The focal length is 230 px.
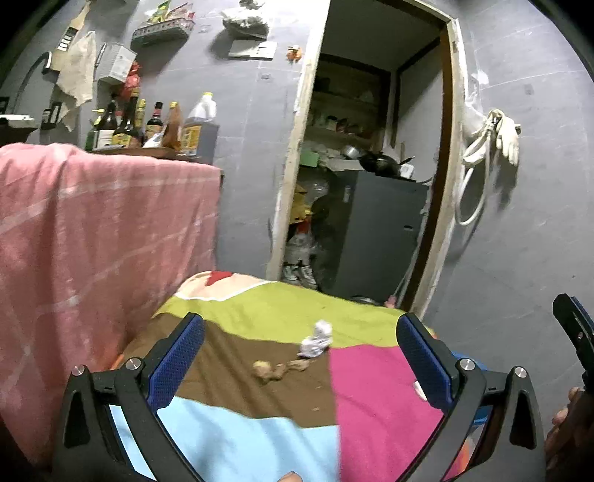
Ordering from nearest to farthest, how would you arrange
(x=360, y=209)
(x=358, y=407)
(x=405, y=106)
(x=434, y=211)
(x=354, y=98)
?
(x=358, y=407), (x=434, y=211), (x=360, y=209), (x=405, y=106), (x=354, y=98)

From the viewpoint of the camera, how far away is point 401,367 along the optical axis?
10.75 inches

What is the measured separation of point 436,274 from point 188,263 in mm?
989

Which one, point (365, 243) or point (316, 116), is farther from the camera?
point (316, 116)

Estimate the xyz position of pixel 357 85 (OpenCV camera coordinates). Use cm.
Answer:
(57.6, -159.3, 172.2)

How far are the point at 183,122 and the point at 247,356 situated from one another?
0.713 m

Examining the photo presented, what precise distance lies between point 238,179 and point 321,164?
4.156 ft

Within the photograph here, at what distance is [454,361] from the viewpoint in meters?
0.064

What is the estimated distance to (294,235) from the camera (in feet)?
5.793

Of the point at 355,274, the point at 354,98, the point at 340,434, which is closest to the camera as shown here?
the point at 340,434

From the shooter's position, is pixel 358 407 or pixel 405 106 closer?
pixel 358 407

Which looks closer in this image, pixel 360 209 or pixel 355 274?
pixel 360 209

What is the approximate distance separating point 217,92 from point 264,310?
2.464 ft

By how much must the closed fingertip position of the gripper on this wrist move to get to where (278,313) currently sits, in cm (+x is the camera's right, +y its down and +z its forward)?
(-3.3, 7.4, 24.5)

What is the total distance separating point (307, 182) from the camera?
188.3 cm

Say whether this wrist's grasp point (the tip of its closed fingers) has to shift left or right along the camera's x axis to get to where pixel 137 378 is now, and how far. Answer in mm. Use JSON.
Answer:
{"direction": "left", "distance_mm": 56}

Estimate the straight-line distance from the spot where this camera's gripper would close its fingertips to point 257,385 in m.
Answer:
0.159

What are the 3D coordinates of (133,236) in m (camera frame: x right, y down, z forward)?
(-0.238, -0.020, 0.267)

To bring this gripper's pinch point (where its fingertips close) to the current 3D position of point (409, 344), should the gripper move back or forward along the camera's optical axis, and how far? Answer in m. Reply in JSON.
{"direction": "back", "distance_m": 0.040}

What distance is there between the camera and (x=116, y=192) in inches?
8.17

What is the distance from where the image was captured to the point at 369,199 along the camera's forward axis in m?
1.156

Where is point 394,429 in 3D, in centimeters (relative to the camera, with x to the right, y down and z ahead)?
(10.7, 20.0, 17.6)

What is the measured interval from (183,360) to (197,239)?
50.0 centimetres

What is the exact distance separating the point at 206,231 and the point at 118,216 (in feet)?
1.262

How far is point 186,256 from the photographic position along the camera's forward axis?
0.476 m

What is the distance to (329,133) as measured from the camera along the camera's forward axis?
1.870m

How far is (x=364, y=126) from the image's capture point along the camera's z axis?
185.0 centimetres
